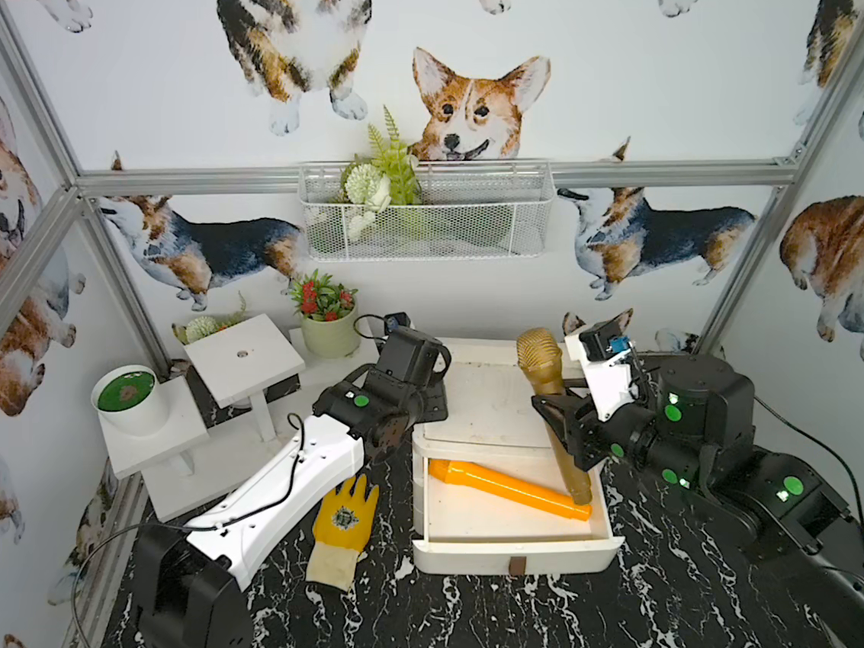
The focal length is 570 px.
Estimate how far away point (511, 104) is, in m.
0.884
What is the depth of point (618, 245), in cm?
108.0
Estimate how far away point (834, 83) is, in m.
0.849
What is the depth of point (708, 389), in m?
0.454
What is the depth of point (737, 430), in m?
0.454
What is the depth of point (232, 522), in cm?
48.4
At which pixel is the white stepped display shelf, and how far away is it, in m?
(245, 359), 0.930 m
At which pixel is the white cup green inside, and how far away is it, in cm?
(132, 397), 87.1 cm
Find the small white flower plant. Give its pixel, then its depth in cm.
(198, 327), 107.3 cm
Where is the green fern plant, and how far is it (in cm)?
(389, 174), 82.8 cm
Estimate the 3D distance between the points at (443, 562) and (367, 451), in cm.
24.7
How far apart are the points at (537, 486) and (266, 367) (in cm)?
46.3
